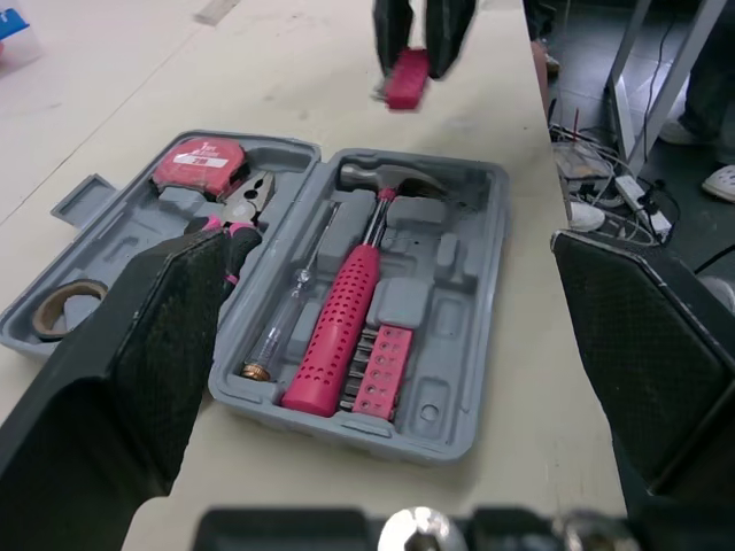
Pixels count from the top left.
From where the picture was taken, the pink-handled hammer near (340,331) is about 21 cm away.
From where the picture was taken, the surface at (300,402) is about 19 cm away.
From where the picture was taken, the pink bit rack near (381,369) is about 20 cm away.
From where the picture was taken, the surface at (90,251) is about 28 cm away.
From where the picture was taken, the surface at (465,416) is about 19 cm away.
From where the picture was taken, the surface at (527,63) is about 45 cm away.
